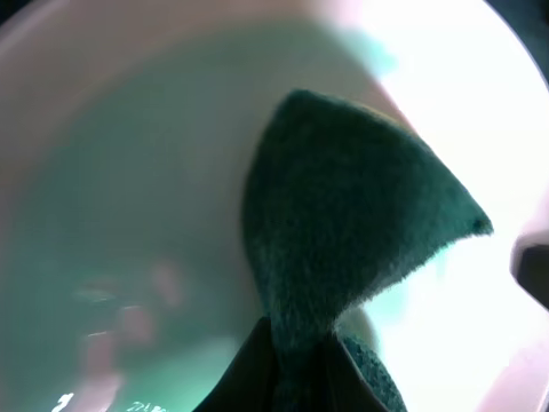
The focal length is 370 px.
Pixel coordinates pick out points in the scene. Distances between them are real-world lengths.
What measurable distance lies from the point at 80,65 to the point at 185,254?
0.165 ft

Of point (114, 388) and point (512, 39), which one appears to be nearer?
point (114, 388)

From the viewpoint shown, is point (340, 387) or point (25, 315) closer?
point (340, 387)

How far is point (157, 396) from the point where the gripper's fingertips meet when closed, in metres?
0.040

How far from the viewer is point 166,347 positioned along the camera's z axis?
0.100 m

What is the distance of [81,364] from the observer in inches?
3.58

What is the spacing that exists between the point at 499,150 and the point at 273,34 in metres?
0.090

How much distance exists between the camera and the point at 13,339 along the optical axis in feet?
0.277

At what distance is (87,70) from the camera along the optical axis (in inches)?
3.26

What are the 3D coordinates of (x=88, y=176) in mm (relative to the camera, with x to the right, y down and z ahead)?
(-43, -7, 87)

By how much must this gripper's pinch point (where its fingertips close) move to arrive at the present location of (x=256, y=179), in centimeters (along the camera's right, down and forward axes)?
(-0.9, -4.2, 1.2)

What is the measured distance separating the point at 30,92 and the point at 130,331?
60 millimetres

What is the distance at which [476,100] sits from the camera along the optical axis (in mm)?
123

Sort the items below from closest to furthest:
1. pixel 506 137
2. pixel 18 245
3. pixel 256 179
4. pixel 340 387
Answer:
pixel 340 387, pixel 18 245, pixel 256 179, pixel 506 137

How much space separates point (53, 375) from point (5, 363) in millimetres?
10

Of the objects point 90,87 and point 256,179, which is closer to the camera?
point 90,87

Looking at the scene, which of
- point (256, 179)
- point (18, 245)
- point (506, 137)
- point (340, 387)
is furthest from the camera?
point (506, 137)

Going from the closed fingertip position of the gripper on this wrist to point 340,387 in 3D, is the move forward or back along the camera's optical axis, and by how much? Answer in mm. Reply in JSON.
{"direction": "back", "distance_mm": 35}

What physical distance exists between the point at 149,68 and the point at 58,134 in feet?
0.081

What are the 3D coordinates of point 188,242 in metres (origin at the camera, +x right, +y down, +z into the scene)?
(-0.023, 0.010, 0.100)

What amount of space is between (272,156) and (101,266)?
53 millimetres

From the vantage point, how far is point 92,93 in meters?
0.084

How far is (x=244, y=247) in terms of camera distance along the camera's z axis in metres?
0.108

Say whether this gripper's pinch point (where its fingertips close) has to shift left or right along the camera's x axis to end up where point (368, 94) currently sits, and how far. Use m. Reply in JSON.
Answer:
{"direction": "right", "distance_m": 0.026}

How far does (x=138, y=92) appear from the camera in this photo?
89mm

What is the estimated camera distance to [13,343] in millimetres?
85

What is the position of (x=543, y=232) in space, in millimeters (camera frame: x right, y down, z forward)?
(109, 11, 144)
